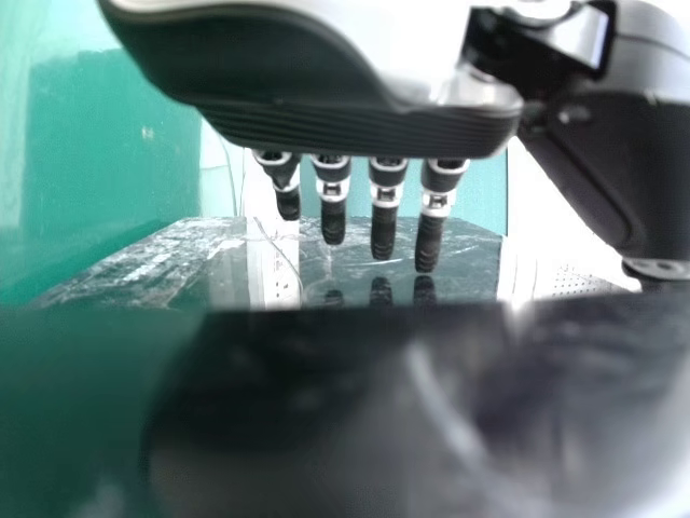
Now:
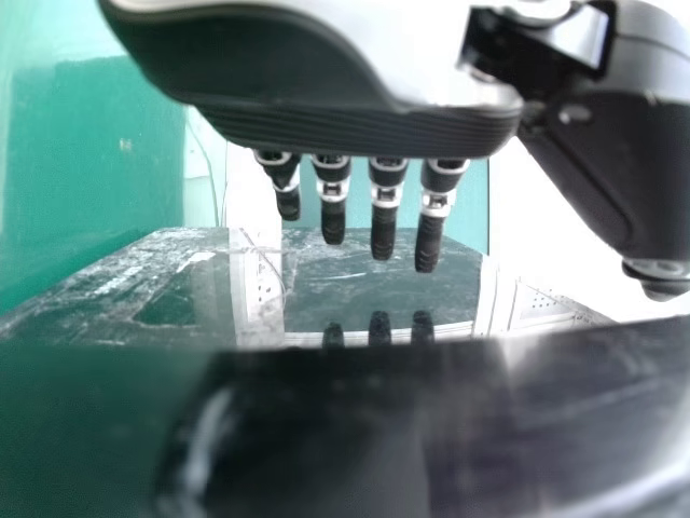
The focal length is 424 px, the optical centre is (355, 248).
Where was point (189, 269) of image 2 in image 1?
[220, 256]
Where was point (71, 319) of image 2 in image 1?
[102, 306]
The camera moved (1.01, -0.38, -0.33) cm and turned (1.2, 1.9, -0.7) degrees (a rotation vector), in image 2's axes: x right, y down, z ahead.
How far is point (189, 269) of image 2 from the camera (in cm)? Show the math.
Match in image 1: (220, 256)
Lens distortion: too large to triangulate
Estimated depth ≈ 22.2 cm
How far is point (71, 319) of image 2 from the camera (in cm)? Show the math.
Match in image 1: (102, 306)
Lens distortion: too large to triangulate
Estimated depth ≈ 13.7 cm
